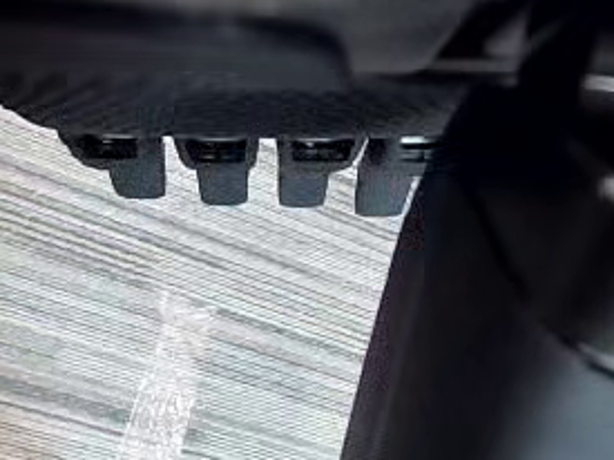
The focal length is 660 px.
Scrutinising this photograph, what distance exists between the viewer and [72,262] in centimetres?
52.5

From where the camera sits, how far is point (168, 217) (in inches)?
21.94

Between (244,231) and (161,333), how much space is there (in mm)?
114

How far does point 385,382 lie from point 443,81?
0.091 feet

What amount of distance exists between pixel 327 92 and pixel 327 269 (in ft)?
1.763

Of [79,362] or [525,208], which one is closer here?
[525,208]

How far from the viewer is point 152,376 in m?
0.533

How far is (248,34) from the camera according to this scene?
53 mm

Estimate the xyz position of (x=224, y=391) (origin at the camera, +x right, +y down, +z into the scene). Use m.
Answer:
(-0.071, 0.138, 0.550)

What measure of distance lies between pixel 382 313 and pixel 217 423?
1.657 ft

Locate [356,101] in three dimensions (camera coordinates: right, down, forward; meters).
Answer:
(0.004, -0.012, 0.064)

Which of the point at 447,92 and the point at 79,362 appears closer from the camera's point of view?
the point at 447,92

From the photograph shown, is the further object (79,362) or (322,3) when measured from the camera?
(79,362)

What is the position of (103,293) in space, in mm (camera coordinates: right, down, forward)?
(-167, 52, 530)

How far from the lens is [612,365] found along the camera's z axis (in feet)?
0.143

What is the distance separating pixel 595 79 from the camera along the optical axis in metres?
0.050

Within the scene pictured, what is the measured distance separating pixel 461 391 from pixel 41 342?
514 millimetres

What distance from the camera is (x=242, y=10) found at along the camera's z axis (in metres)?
0.051

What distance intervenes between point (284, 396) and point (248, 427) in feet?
0.134

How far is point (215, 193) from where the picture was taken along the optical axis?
15.6 cm

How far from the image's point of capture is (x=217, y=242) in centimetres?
56.8
